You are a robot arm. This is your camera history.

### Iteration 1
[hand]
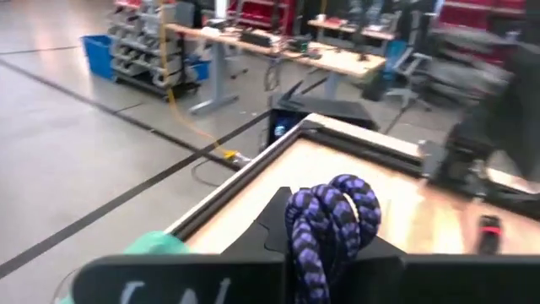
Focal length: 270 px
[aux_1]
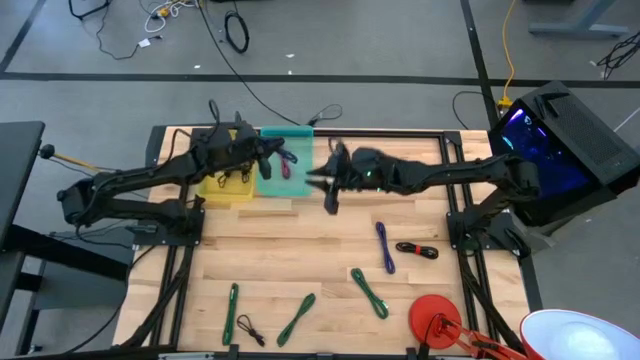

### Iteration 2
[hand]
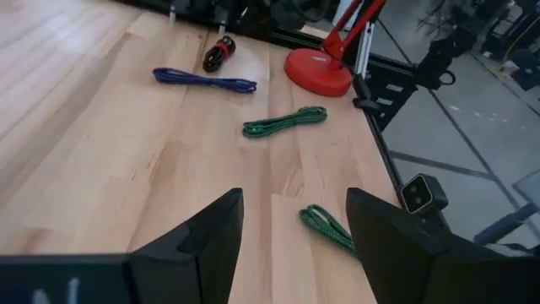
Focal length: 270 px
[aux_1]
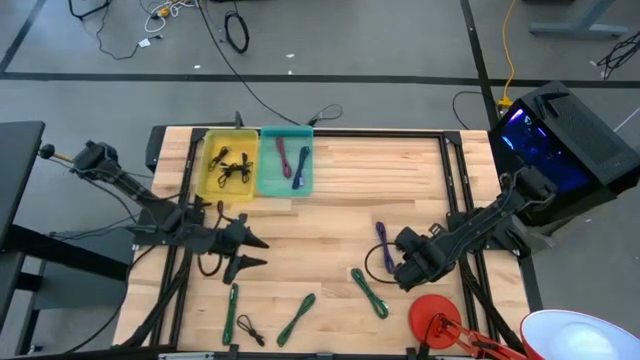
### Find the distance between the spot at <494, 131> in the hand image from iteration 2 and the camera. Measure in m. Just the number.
2.9

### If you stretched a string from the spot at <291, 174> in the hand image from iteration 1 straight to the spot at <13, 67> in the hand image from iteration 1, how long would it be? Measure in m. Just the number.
4.1

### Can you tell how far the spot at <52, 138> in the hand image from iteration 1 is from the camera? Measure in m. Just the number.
2.1

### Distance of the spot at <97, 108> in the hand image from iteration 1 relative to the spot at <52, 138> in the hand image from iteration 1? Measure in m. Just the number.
0.6

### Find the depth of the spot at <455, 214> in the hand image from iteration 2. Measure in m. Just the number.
1.8

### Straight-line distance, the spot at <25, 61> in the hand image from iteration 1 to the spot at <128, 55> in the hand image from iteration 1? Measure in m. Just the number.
1.6

